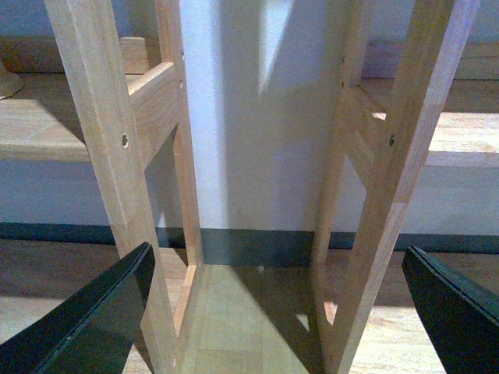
what's the side-to-side gap from the fingers to the bare wooden shelf board at pixel [465, 140]
[cm] Number only. Use signs: + is left.
-20.1
I need the approach-axis distance from the fingertips to the bare wooden shelf board at pixel [465, 140]. [cm] Number only.
20.6
